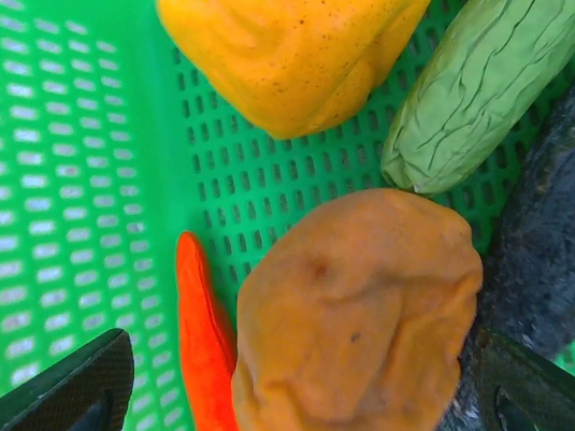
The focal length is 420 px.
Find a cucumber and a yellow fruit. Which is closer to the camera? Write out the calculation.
Cucumber: pixel (504, 80), depth ~ 11.6 cm
Yellow fruit: pixel (289, 26), depth ~ 9.5 cm
Compare the depths: 9.5 < 11.6
Closer to the camera: yellow fruit
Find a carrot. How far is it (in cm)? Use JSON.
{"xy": [203, 348], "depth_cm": 14.7}
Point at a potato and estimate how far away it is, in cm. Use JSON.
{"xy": [354, 316], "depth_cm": 9.9}
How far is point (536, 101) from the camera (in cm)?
13.7
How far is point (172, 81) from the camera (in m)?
0.174
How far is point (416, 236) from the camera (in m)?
0.102
